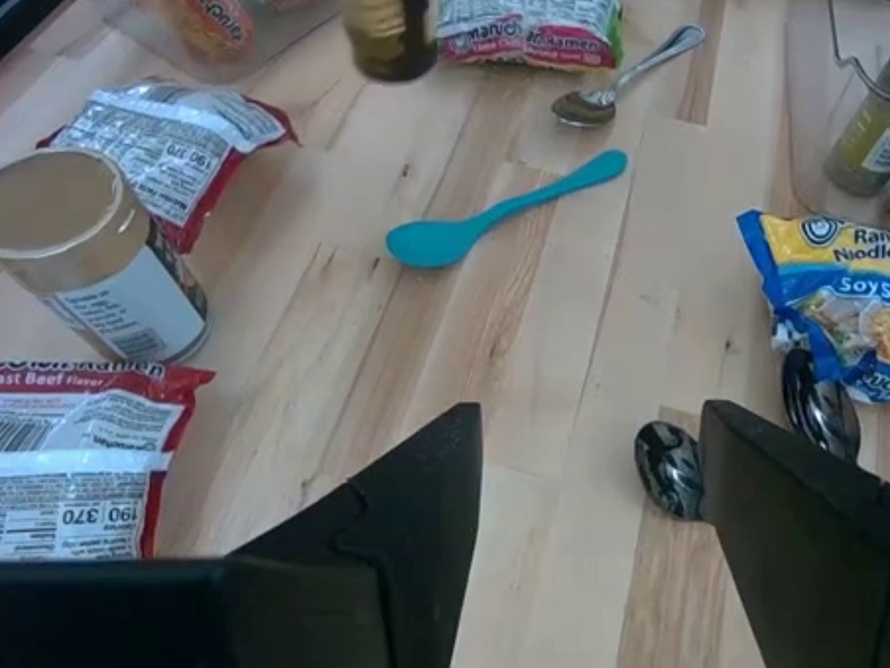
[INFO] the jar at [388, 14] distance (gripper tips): 29 cm
